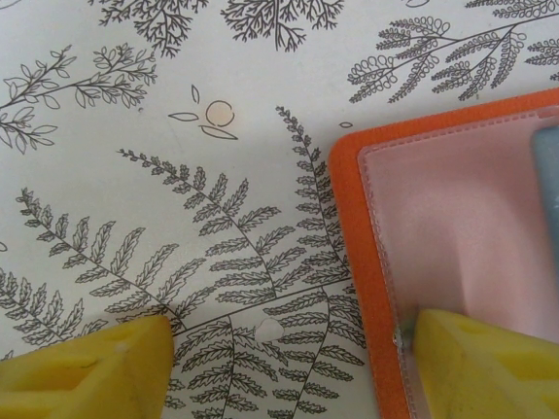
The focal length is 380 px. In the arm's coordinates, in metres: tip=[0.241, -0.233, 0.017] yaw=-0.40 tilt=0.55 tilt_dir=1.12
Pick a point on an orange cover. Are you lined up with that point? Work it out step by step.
Orange cover: pixel (368, 280)
Where the gripper would land: (294, 328)
Error right in the image ≈ 0.019 m
Error up in the image ≈ 0.012 m
Image right, in the arm's axes = (cos(yaw), sin(yaw)) = (cos(-0.40), sin(-0.40)) = (0.921, -0.389)
Image up, in the arm's axes = (-sin(yaw), cos(yaw)) = (0.389, 0.921)
Move = error right · image right + error up · image up = 0.019 · (0.921, -0.389) + 0.012 · (0.389, 0.921) = (0.022, 0.004) m
Goal = tip + move = (0.241, -0.233) + (0.022, 0.004) = (0.263, -0.229) m
Distance to move = √(0.022² + 0.004²) = 0.022 m
Lined up (within 0.02 m)? 0.022 ≥ 0.02, so no
